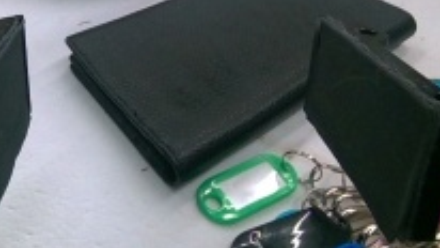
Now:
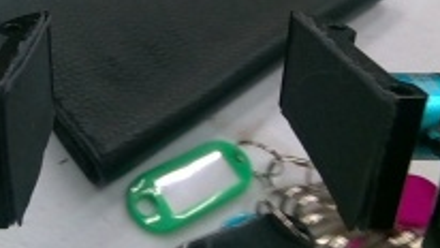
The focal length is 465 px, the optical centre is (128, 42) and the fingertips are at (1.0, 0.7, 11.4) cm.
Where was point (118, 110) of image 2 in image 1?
[188, 126]
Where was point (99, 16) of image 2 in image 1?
[167, 56]
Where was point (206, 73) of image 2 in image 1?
[255, 99]
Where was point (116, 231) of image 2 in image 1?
[190, 222]
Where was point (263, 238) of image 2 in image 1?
[309, 225]
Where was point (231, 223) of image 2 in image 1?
[282, 215]
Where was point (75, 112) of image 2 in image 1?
[155, 128]
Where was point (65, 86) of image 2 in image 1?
[145, 109]
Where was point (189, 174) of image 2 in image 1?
[246, 178]
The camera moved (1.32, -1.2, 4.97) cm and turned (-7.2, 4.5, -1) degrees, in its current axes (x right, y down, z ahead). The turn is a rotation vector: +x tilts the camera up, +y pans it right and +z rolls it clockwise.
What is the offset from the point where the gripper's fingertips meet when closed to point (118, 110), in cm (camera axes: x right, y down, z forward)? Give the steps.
In image 1: (188, 126)
Lens distortion: small
Without the rotation = (188, 126) rotated by (7.2, -4.5, 1) degrees = (150, 67)
Disparity in y = 67 − 110 = -43 px
Pixels from centre = 67 − 42 = 25 px
Depth = (focal length × move down − pixels from centre × move ahead) ÷ disparity = (465 × (-1.2) − 25 × 4.97) ÷ (-43) = (-558 − 124.25) ÷ (-43) = -682.25 ÷ (-43) = 15.9 cm
Right of the camera = (x − centre x) × depth ÷ focal length = (118 − 128) × 15.9 ÷ 465 = -0.3 cm
Down from the camera = (y − centre y) × depth ÷ focal length = (110 − 42) × 15.9 ÷ 465 = 2.3 cm
Offset = (right, down, depth) − fingertips = (-0.3, 2.3, 15.9) − (1.0, 0.7, 11.4) = (-1.3, 1.6, 4.5) cm
Between the fingers? no
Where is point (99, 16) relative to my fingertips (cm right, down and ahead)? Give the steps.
In image 1: (167, 56)
Lens distortion: small
Without the rotation = (167, 56) rotated by (7.2, -4.5, 1) degrees = (131, -2)
Disparity in x = 131 − 99 = 32 px
Pixels from centre = 131 − 128 = 3 px
Depth = (focal length × move right − pixels from centre × move ahead) ÷ disparity = (465 × 1.32 − 3 × 4.97) ÷ 32 = (613.8 − 14.91) ÷ 32 = 598.89 ÷ 32 = 18.7 cm
Right of the camera = (x − centre x) × depth ÷ focal length = (99 − 128) × 18.7 ÷ 465 = -1.2 cm
Down from the camera = (y − centre y) × depth ÷ focal length = (16 − 42) × 18.7 ÷ 465 = -1.0 cm
Offset = (right, down, depth) − fingertips = (-1.2, -1.0, 18.7) − (1.0, 0.7, 11.4) = (-2.2, -1.7, 7.3) cm
Between the fingers? no
